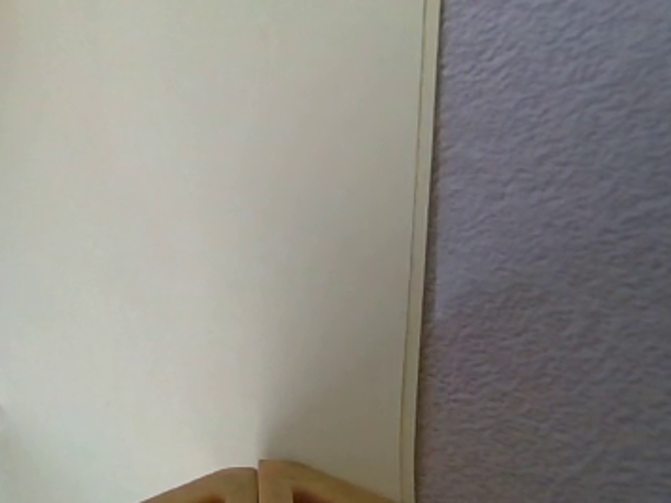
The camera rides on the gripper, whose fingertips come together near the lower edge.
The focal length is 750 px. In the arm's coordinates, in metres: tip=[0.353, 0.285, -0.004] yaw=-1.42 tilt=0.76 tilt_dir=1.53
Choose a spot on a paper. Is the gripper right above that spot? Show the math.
Paper: at (193, 50)
Spot straight below the gripper: (267, 498)
Offset right in the picture ~ -0.005 m
Offset up in the picture ~ 0.055 m
Picture right, in the arm's axes = (cos(yaw), sin(yaw)) = (cos(-1.42), sin(-1.42)) = (0.150, -0.989)
Picture up, in the arm's axes = (-sin(yaw), cos(yaw)) = (0.989, 0.150)
Move = offset right * picture right + offset up * picture up = -0.005 * (0.150, -0.989) + 0.055 * (0.989, 0.150) = (0.054, 0.013) m
New position = tip + move = (0.353, 0.285) + (0.054, 0.013) = (0.407, 0.298) m
Distance to move = sqrt(0.054**2 + 0.013**2) = 0.056 m
Lined up (within 0.02 m)? 0.056 >= 0.02, so no
